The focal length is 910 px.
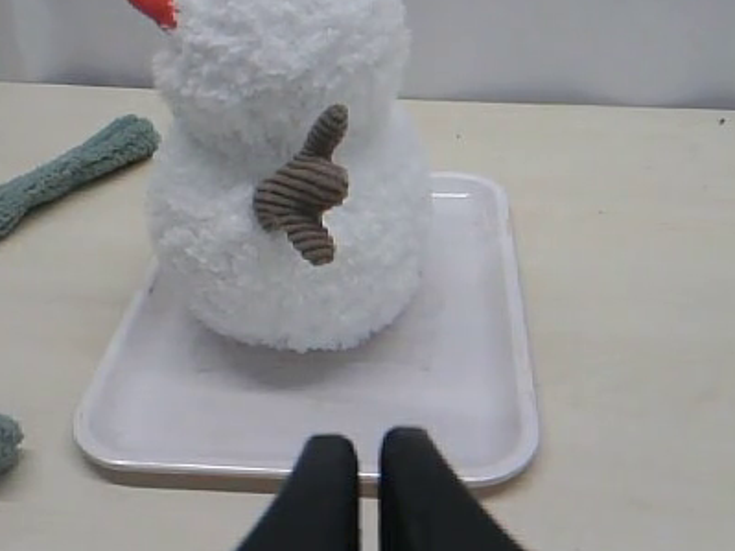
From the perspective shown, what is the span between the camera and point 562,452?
0.382 m

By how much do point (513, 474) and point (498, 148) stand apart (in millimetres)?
314

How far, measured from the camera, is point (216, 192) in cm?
38.0

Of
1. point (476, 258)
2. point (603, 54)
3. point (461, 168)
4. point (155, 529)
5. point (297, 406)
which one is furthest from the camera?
point (603, 54)

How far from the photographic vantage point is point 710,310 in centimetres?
46.7

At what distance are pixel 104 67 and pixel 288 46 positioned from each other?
1.410 ft

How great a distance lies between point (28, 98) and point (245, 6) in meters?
0.423

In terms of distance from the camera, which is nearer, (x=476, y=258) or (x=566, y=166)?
(x=476, y=258)

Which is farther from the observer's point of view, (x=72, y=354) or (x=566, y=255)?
(x=566, y=255)

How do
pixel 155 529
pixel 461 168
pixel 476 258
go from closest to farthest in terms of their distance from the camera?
1. pixel 155 529
2. pixel 476 258
3. pixel 461 168

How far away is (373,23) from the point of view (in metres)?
0.352

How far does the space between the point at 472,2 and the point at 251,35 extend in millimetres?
351

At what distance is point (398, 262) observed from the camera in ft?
1.329

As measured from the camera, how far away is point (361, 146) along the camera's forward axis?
377 mm

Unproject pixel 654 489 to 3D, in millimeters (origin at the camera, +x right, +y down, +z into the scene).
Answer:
(114, 85, 366)

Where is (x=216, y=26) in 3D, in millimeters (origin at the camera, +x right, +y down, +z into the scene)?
(-58, -96, 350)

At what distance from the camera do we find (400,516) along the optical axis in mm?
92

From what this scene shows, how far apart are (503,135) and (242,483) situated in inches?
14.33

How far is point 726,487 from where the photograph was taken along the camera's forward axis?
14.44 inches

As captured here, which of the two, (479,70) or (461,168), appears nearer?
(461,168)

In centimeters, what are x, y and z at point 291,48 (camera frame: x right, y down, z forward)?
(-2.9, -8.6, 34.3)

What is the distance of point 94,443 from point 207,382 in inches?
2.39

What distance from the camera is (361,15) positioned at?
350 mm
